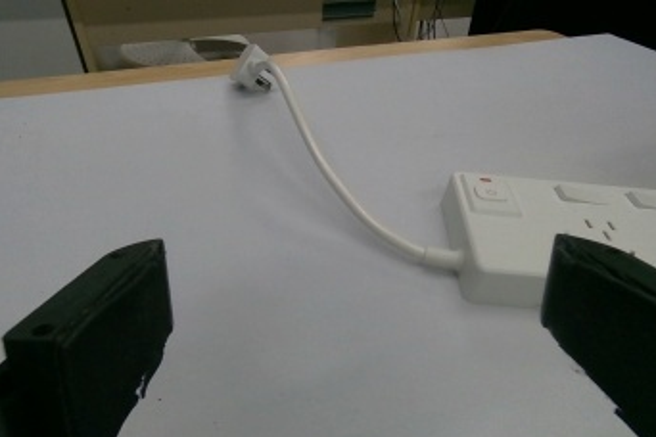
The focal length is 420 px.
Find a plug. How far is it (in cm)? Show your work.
Pixel: (252, 64)
Edges: (248, 86), (264, 54)
Size in the image = √((264 - 248)² + (86 - 54)²) = 36 px
Physical size ≈ 3.1 cm
Depth = focal length · physical size / size in the image = 420 · 3.1 / 36 = 36.2 cm
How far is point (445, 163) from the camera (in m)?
0.31
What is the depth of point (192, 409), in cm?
16.3
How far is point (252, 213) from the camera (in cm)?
25.5
